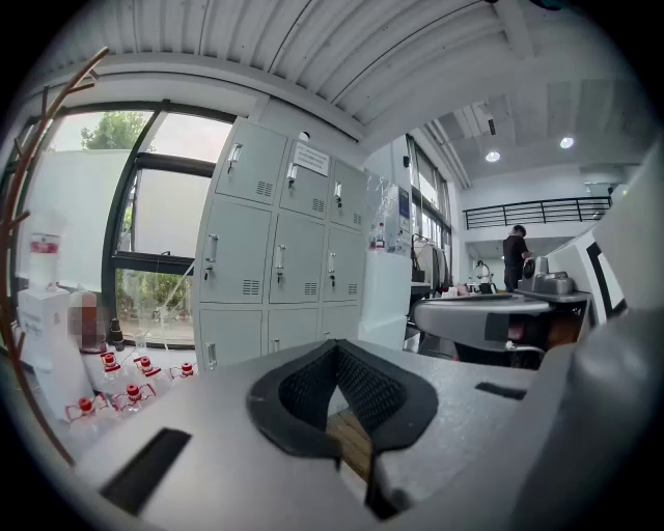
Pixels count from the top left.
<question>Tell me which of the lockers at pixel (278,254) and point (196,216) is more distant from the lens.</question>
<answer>point (196,216)</answer>
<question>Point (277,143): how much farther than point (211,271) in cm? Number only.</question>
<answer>14.1</answer>
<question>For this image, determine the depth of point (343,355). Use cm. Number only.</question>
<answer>9.3</answer>
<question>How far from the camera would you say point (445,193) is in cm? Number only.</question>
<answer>480.0</answer>
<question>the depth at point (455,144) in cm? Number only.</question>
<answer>337.4</answer>
